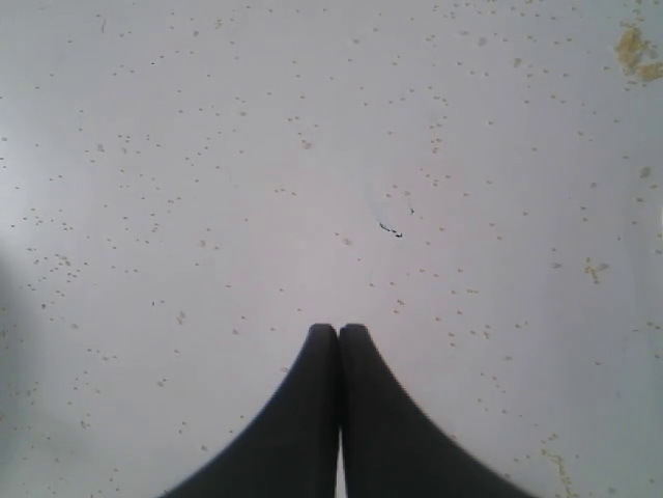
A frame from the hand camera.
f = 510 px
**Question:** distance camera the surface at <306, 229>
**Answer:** Roughly 31.2 centimeters.

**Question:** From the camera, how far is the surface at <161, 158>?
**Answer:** Roughly 35.0 centimeters.

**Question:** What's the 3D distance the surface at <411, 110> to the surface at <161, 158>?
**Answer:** Roughly 17.2 centimeters.

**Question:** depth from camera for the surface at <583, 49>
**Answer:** Roughly 27.3 centimeters.

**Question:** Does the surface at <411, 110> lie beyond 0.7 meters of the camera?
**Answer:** No.

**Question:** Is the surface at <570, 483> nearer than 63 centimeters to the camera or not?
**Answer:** Yes.

